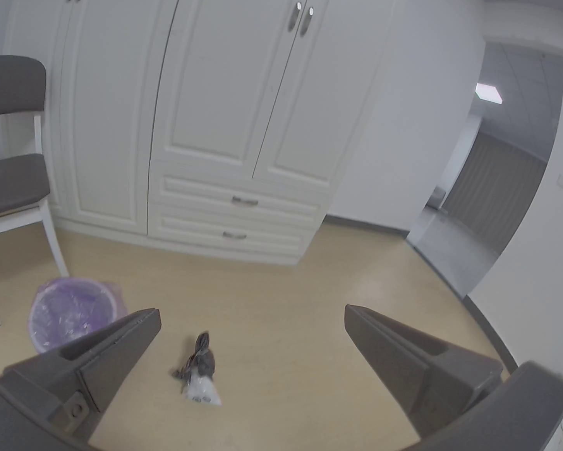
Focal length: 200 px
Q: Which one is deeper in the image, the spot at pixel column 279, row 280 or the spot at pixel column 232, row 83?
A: the spot at pixel column 279, row 280
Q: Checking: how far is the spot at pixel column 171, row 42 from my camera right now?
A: 0.408m
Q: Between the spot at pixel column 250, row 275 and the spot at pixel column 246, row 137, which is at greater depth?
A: the spot at pixel column 250, row 275
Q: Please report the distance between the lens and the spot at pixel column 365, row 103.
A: 0.699m
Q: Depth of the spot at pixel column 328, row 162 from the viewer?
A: 0.813m
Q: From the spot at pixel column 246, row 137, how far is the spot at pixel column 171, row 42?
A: 0.415m
